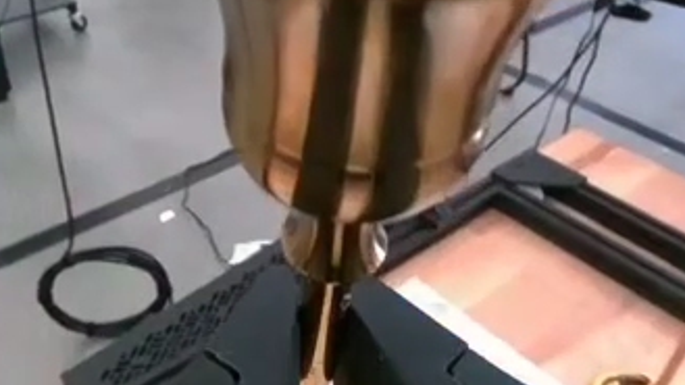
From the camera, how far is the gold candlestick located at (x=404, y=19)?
2.4 in
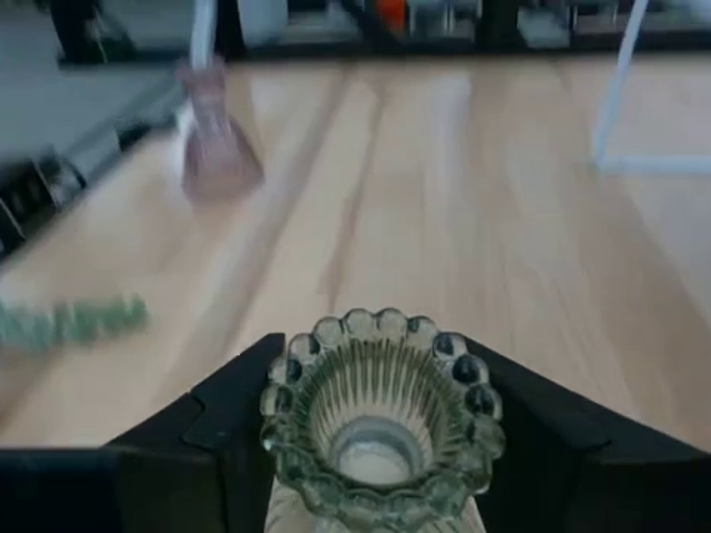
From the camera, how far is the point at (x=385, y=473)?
3.0 in
